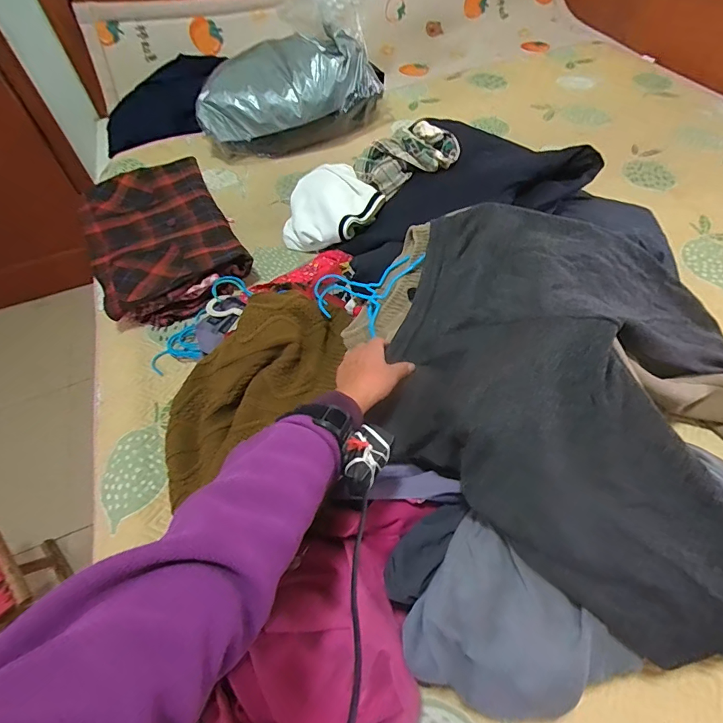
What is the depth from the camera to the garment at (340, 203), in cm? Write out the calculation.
Opposite edges: (289, 202), (384, 201)
Real span across the view ≈ 21.7 cm
Apparent span = √((384 − 289)² + (202 − 201)²) = 95 px
Focal length ≈ 430 px
Distance = focal length × real span ÷ apparent span = 430 × 21.7 ÷ 95 = 98.2 cm
